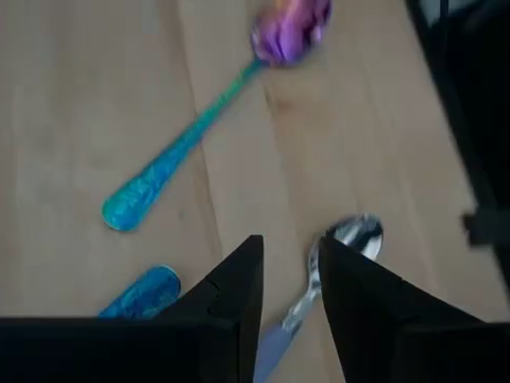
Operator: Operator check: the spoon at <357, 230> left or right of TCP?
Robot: right
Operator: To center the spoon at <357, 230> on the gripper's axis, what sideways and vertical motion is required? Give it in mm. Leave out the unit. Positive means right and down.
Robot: 47, 37
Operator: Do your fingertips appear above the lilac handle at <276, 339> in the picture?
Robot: yes
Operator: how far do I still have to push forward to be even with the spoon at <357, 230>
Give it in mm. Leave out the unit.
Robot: 96
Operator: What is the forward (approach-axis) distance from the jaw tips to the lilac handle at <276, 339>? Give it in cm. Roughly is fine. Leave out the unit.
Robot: 5
